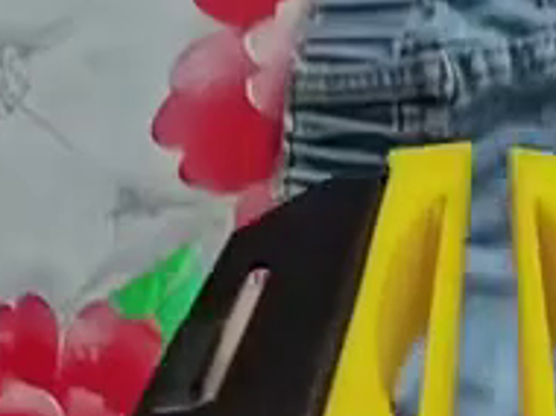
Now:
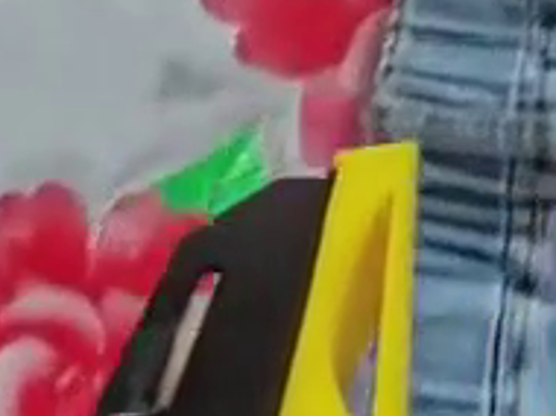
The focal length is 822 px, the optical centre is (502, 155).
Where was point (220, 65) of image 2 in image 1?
[166, 187]
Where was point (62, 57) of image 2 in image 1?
[40, 186]
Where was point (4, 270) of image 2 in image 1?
out of view
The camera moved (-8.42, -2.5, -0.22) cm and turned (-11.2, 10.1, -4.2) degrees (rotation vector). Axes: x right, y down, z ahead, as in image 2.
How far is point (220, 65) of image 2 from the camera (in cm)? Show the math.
Same point in image 1: (166, 187)
Lens distortion: too large to triangulate
Depth by eye ≈ 27.6 cm
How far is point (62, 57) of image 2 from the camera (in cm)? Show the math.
Same point in image 1: (40, 186)
Lens distortion: too large to triangulate
Depth by eye ≈ 27.1 cm
